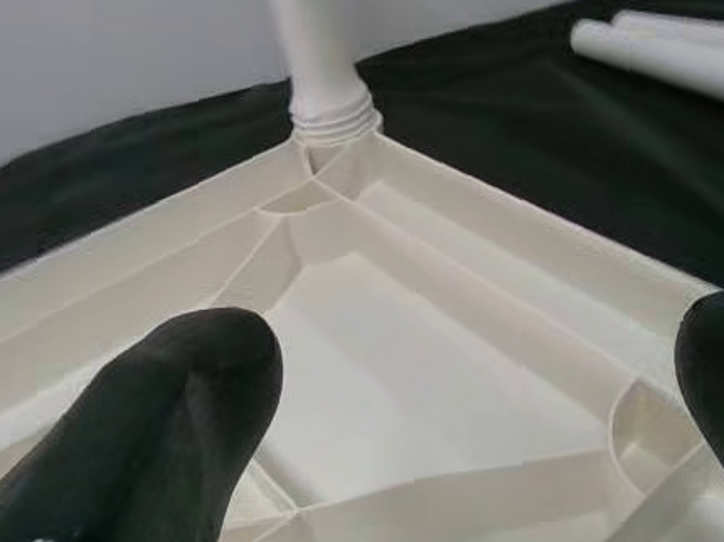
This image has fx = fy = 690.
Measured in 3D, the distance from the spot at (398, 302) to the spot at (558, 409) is 0.091 m.
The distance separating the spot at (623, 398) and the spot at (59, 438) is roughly 0.180 m.
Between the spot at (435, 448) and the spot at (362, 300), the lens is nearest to the spot at (435, 448).
